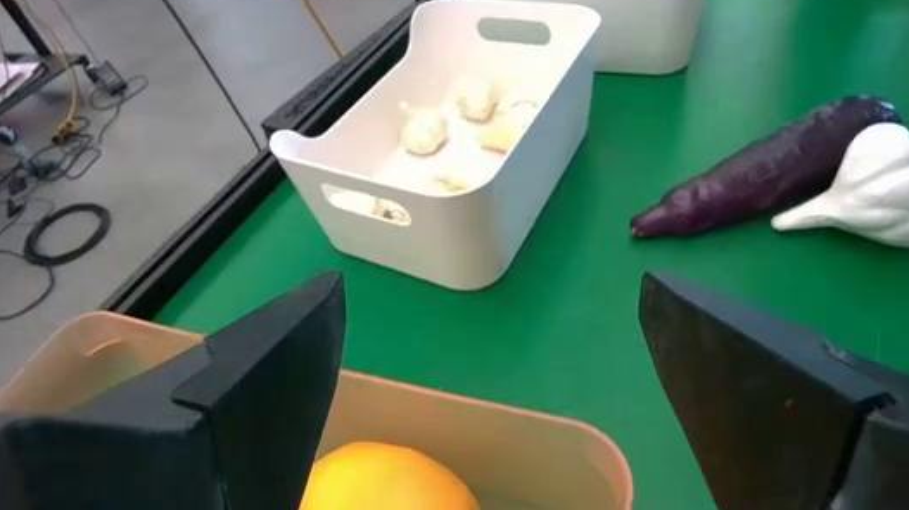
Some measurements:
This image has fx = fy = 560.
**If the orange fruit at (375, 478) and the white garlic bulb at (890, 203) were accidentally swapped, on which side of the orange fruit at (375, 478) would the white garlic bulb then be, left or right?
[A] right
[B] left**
[B]

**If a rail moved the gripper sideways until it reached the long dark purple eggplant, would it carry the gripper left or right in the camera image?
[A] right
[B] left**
[A]

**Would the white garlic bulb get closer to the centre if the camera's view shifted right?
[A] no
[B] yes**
[B]

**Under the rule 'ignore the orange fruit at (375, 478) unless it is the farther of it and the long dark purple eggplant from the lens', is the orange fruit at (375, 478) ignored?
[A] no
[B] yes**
[B]

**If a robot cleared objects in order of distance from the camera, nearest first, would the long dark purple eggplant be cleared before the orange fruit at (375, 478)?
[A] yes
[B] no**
[B]

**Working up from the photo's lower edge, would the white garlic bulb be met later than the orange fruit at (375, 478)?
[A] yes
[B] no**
[A]

